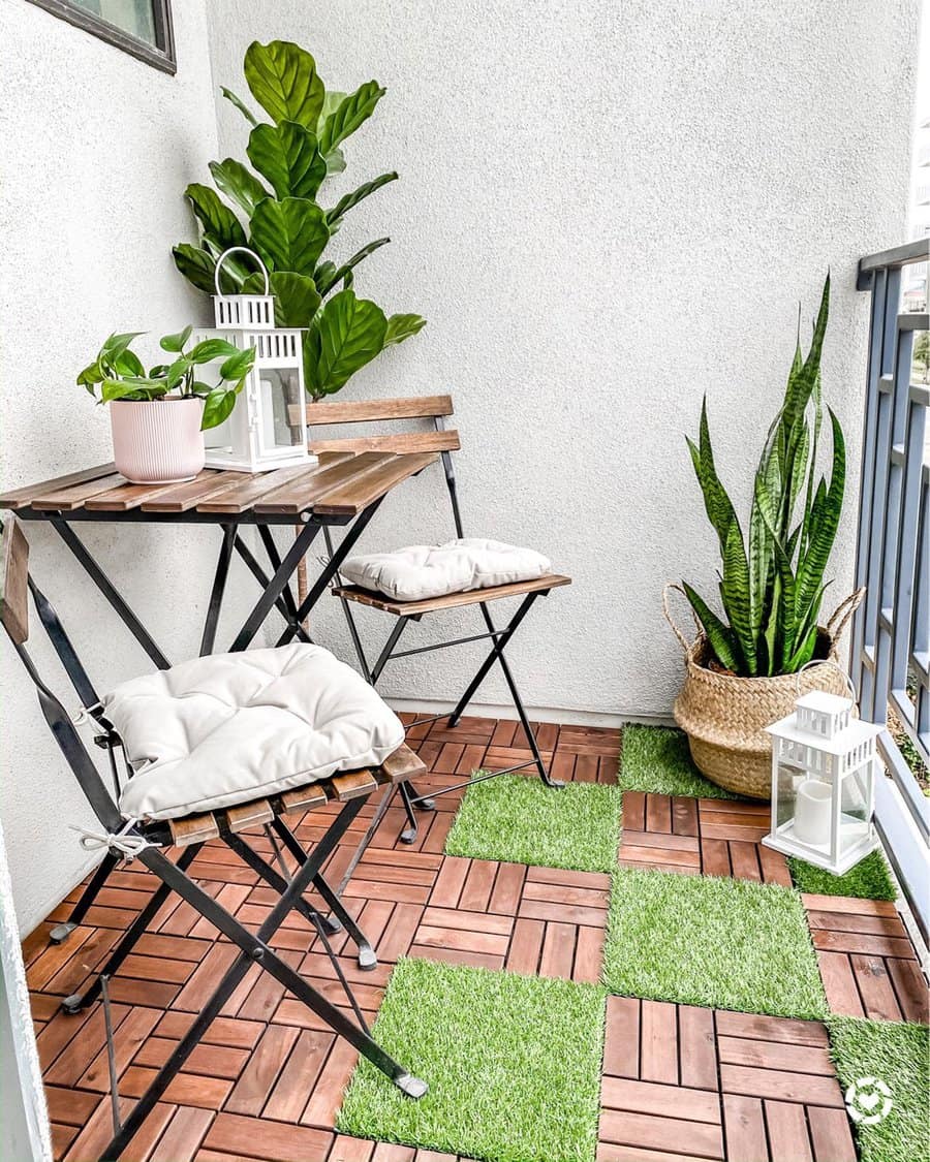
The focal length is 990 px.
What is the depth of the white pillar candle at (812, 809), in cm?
229.1
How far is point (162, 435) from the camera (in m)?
2.059
